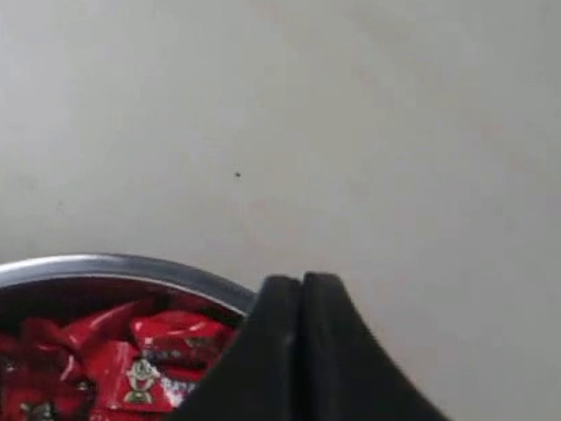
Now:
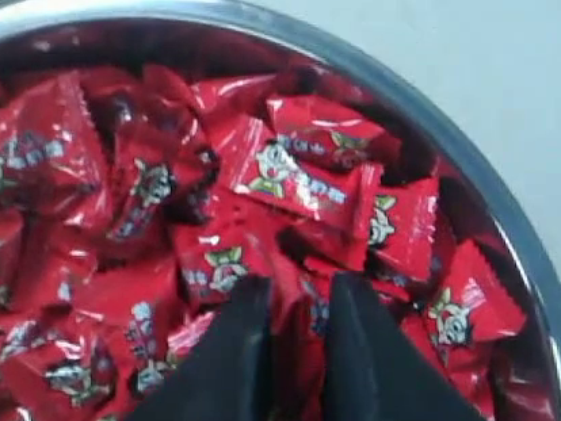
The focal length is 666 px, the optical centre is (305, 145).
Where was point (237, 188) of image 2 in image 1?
[113, 405]
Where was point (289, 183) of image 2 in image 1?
[155, 389]
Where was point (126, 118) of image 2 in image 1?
[10, 370]
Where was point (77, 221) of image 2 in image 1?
out of view
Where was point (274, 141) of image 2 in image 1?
[139, 357]
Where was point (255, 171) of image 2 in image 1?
[126, 386]
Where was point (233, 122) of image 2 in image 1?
[103, 350]
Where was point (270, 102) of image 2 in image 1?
[132, 325]
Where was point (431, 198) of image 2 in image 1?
hidden
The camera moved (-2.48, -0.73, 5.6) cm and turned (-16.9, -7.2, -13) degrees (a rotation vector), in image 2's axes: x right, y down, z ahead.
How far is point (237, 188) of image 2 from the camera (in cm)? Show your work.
Match in image 1: (113, 405)
Lens distortion: small
Without the rotation = (113, 405) rotated by (16.9, 7.2, 13) degrees = (182, 158)
Disparity in x = 182 - 237 = -55 px
Pixels from centre = 182 - 305 = -123 px
Depth = (focal length * move right - pixels from centre * move ahead) / disparity = (666 * (-2.48) - (-123) * 5.6) / (-55) = (-1651.68 - (-688.8)) / (-55) = -962.88 / (-55) = 17.5 cm
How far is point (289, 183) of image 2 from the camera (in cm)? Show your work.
Match in image 1: (155, 389)
Lens distortion: small
Without the rotation = (155, 389) rotated by (16.9, 7.2, 13) degrees = (221, 154)
Disparity in x = 221 - 289 = -68 px
Pixels from centre = 221 - 305 = -84 px
Depth = (focal length * move right - pixels from centre * move ahead) / disparity = (666 * (-2.48) - (-84) * 5.6) / (-68) = (-1651.68 - (-470.4)) / (-68) = -1181.28 / (-68) = 17.4 cm
